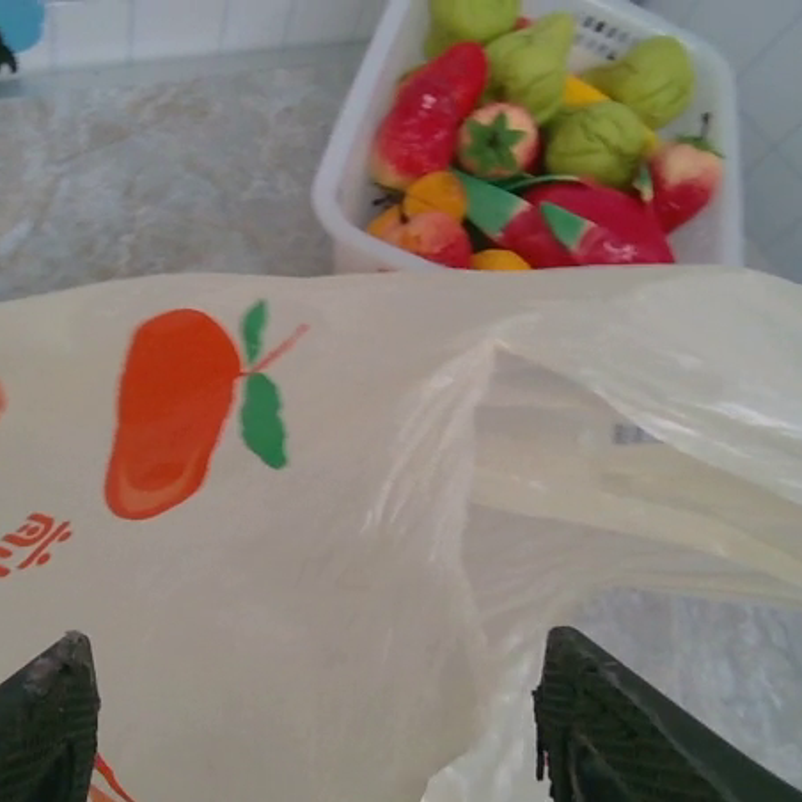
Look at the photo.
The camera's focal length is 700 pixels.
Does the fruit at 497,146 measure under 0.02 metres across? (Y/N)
N.
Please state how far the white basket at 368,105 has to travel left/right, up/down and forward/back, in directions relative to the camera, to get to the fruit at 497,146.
0.087 metres to the right; 0.014 metres down; 0.028 metres forward.
